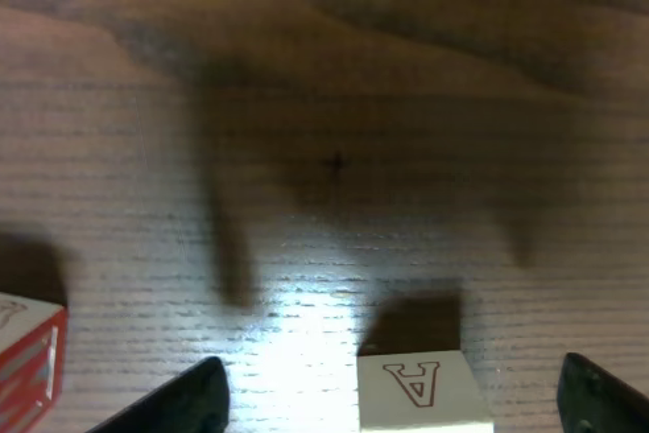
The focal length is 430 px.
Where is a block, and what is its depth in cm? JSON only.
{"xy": [425, 417], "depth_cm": 9.7}
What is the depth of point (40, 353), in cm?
10.2
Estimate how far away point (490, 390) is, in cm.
12.9
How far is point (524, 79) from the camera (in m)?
0.104
